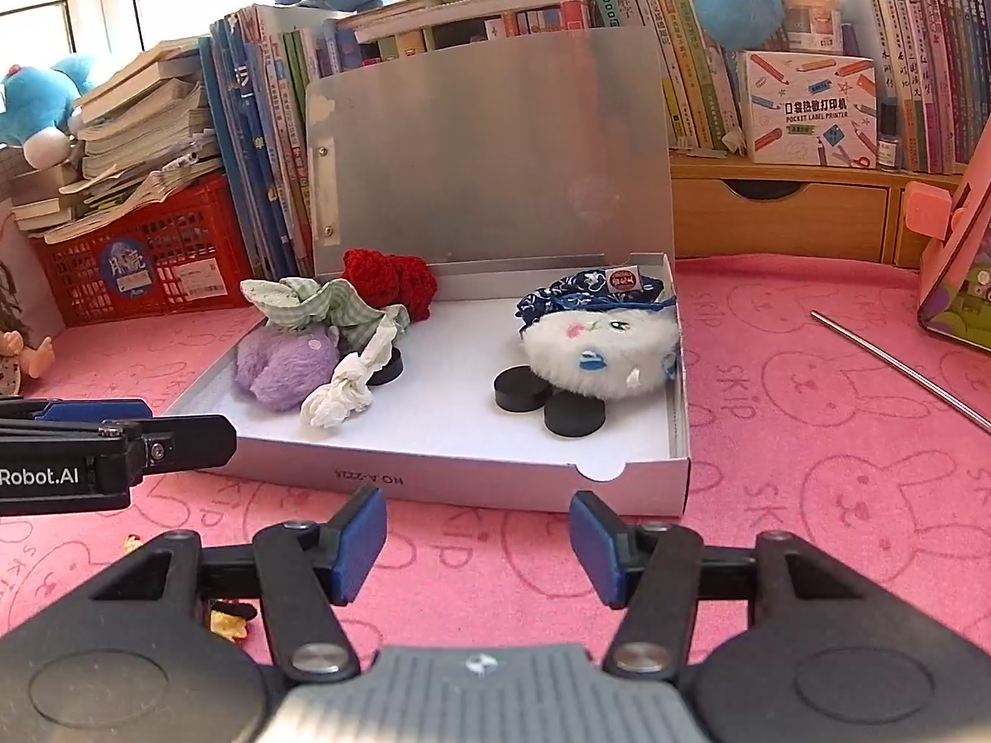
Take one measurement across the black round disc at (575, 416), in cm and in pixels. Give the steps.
True span ≈ 3.3 cm
Edges: (544, 408), (603, 424)
Span in pixels = sqrt((603 - 544)^2 + (424 - 408)^2) = 61 px
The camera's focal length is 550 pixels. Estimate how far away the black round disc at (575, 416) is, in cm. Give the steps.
Depth = focal length * true span / span in pixels = 550 * 3.3 / 61 = 29.8 cm
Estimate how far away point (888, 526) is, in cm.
19.4
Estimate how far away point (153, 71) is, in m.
0.407
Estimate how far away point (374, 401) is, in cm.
34.4
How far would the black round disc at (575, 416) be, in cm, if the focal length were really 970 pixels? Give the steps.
Depth = focal length * true span / span in pixels = 970 * 3.3 / 61 = 52.5 cm
